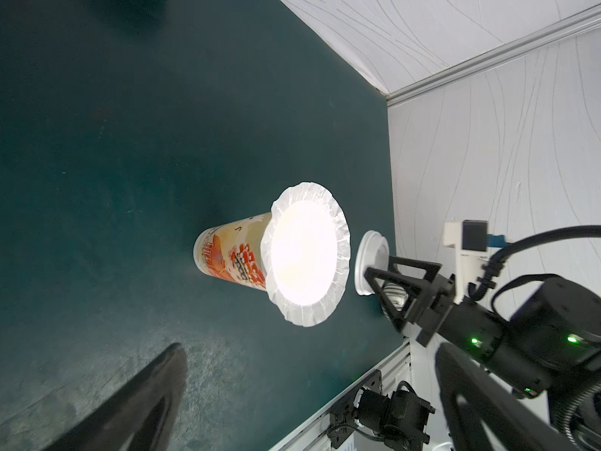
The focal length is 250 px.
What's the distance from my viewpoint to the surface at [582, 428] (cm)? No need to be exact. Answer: 21 cm
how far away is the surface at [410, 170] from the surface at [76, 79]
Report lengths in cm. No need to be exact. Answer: 77 cm
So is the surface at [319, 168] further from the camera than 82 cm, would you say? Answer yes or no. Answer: No
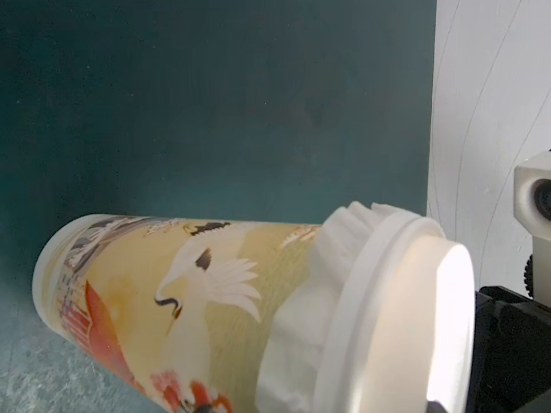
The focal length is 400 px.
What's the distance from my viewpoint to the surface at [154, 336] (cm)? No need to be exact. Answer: 12 cm
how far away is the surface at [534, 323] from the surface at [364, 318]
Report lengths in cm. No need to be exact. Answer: 12 cm
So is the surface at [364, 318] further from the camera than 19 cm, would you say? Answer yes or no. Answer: No
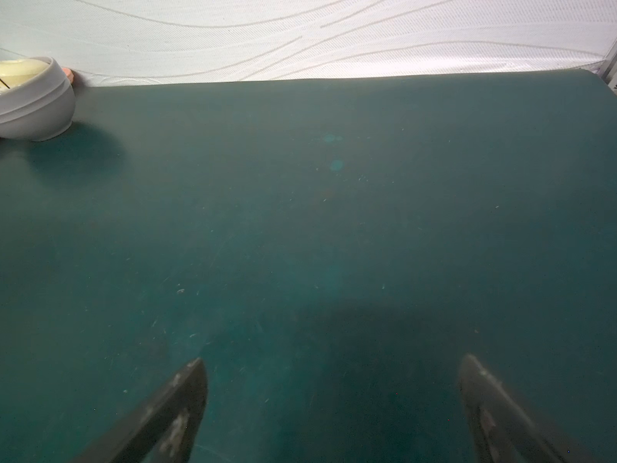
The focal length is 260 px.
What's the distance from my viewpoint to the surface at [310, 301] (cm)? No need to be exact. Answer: 19 cm
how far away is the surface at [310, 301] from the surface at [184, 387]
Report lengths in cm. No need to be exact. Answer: 11 cm
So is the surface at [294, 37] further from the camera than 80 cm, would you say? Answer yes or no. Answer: No
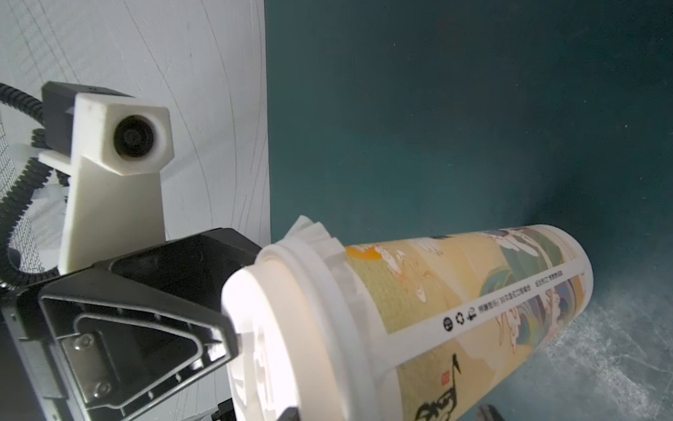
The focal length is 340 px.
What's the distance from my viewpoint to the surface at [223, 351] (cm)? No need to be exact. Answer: 13 cm
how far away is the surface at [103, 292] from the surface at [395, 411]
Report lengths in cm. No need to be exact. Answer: 13 cm
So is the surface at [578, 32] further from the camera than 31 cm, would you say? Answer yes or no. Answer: No
